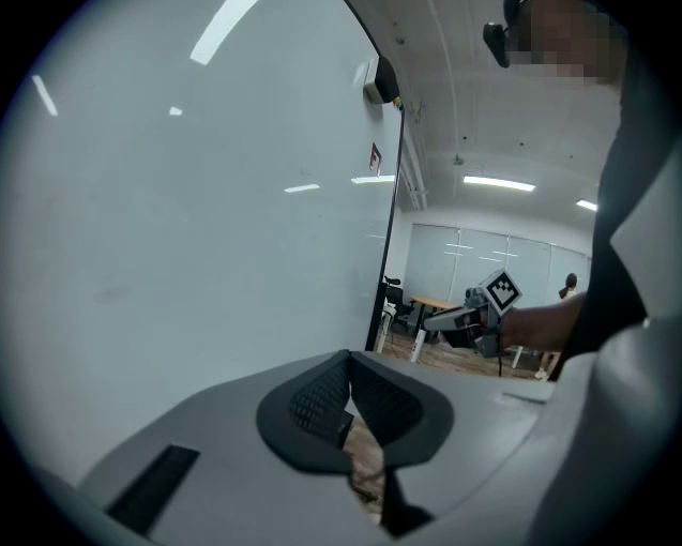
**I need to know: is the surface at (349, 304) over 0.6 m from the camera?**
no

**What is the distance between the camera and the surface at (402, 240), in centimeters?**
~346.9 cm

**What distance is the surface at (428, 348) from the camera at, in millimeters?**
~2419 mm

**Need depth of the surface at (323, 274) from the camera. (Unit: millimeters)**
~209 mm

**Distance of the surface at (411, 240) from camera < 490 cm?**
yes

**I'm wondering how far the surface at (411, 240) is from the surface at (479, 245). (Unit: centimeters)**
~148.2 cm

